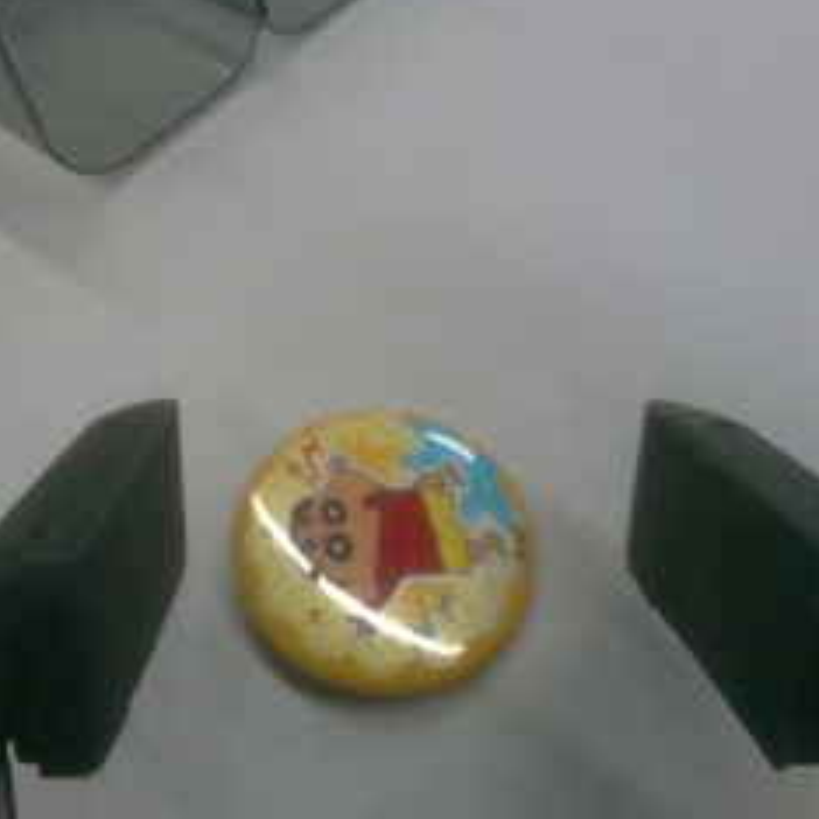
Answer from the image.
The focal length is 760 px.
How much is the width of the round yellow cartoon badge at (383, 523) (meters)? Roughly 0.043 meters.
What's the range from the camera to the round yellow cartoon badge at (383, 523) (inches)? Roughly 4.4 inches.
